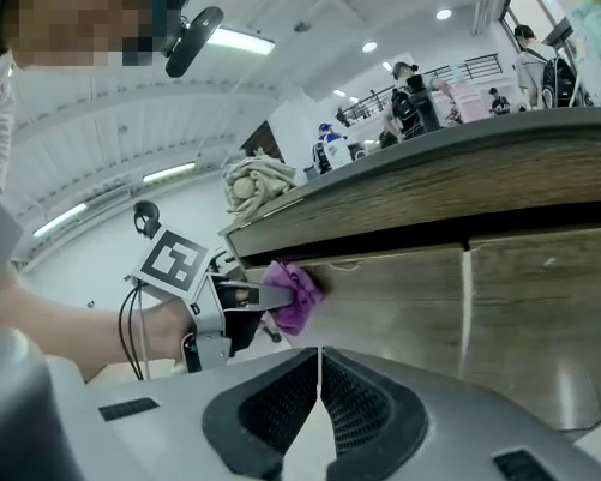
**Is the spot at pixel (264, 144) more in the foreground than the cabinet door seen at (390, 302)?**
No.

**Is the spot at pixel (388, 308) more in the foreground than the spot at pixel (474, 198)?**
No.

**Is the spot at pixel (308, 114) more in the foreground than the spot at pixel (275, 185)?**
No.

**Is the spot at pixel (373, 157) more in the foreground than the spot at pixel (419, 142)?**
No.

